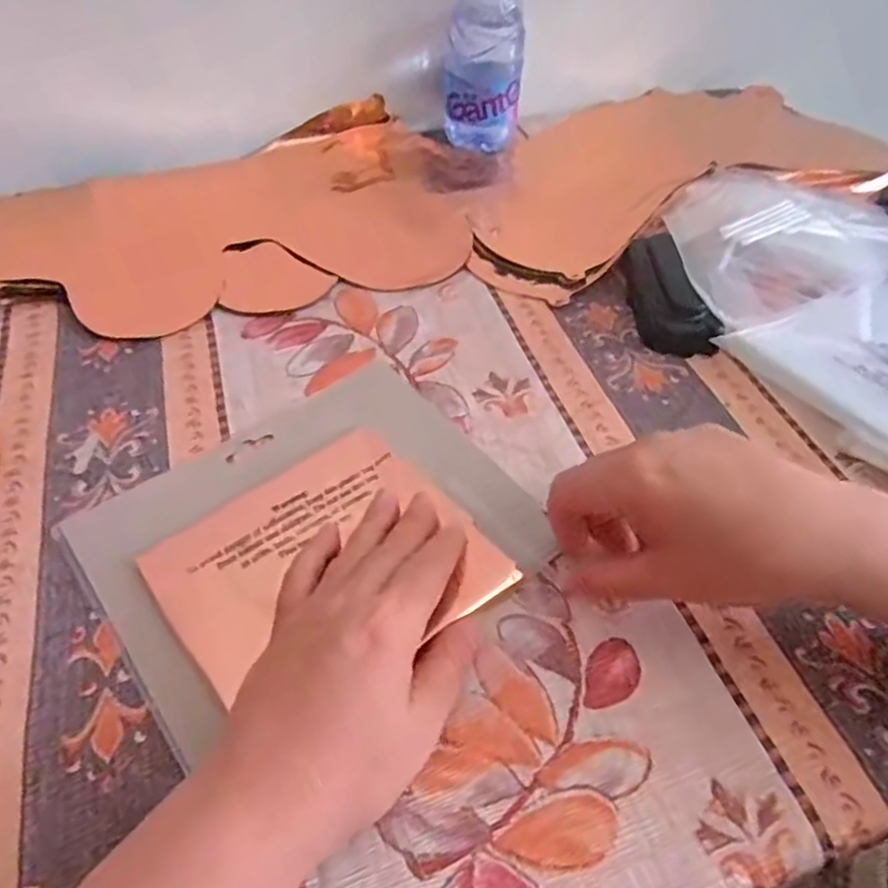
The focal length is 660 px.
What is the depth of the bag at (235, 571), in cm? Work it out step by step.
Endpoints: (135, 676), (514, 479)
Actual size ≈ 21.2 cm
Apparent size = √((514 - 135)² + (676 - 479)²) = 427 px
Distance = focal length · actual size / apparent size = 660 · 21.2 / 427 = 32.8 cm
